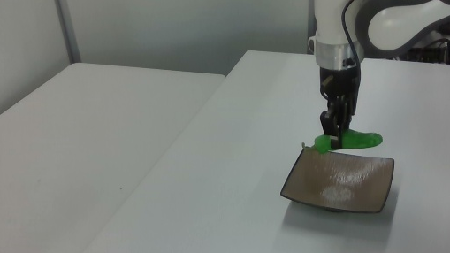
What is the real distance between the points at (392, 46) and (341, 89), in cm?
17.6
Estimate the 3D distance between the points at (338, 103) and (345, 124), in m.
0.09
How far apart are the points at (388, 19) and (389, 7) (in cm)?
1.7
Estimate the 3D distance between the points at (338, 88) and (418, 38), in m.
0.20
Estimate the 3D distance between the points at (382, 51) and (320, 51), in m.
0.15
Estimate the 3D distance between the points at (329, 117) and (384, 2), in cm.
25.1
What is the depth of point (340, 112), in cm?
105.3
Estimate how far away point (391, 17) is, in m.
0.82
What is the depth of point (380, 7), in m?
0.82
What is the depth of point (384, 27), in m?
0.83
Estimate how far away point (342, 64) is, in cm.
97.3
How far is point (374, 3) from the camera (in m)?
0.83
